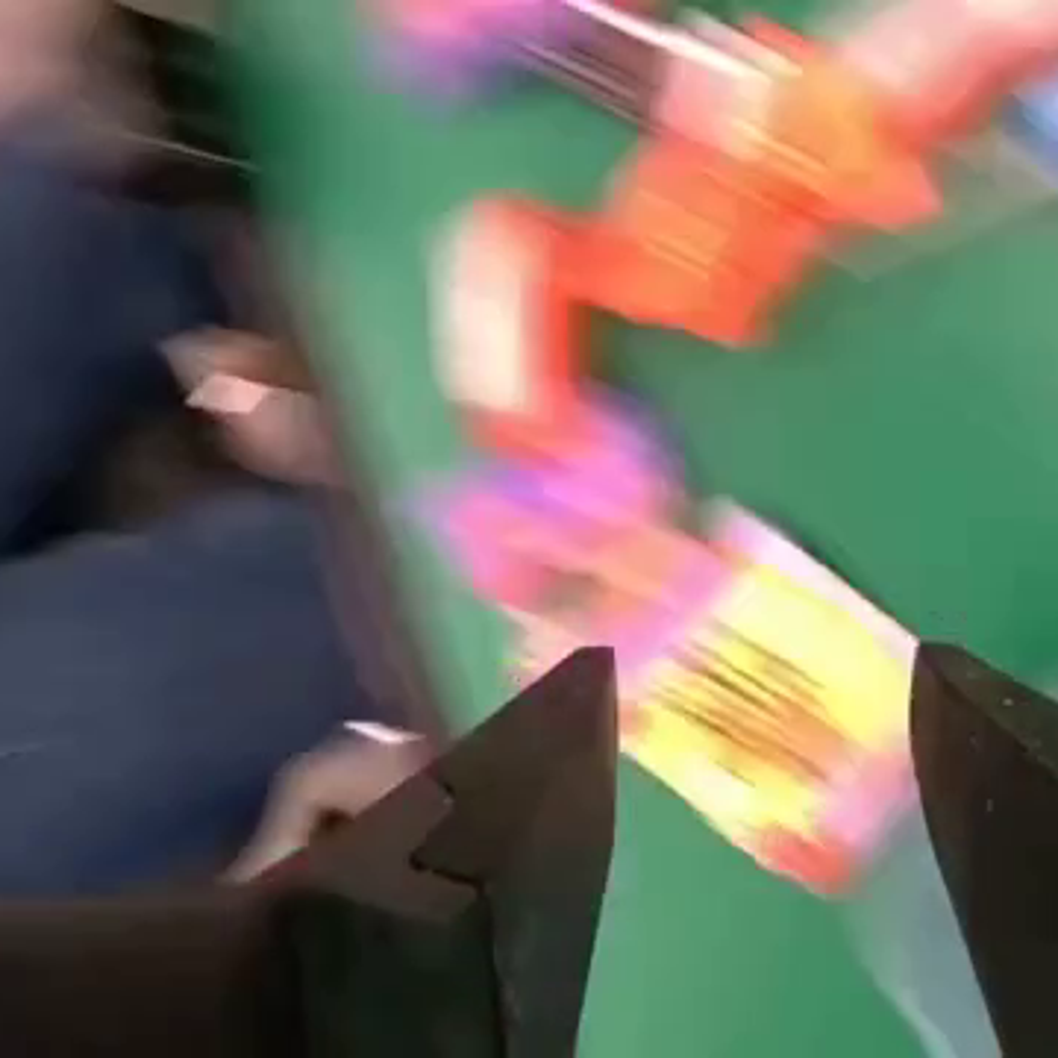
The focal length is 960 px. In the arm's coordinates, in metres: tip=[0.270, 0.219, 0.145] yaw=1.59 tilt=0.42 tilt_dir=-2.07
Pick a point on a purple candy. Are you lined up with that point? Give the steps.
Purple candy: pixel (533, 521)
Spot straight below the gripper: (920, 519)
Error right in the picture ≈ -0.098 m
Error up in the picture ≈ -0.003 m
Picture right, in the arm's axes = (cos(yaw), sin(yaw)) = (cos(1.59), sin(1.59)) = (-0.019, 1.000)
Picture up, in the arm's axes = (-sin(yaw), cos(yaw)) = (-1.000, -0.019)
Move = error right × picture right + error up × picture up = -0.098 × (-0.019, 1.000) + (-0.003) × (-1.000, -0.019) = (0.005, -0.098) m
Goal = tip + move = (0.270, 0.219) + (0.005, -0.098) = (0.275, 0.121) m
Length of the move = √(0.005² + (-0.098)²) = 0.098 m
Lined up (within 0.02 m)? 0.098 ≥ 0.02, so no
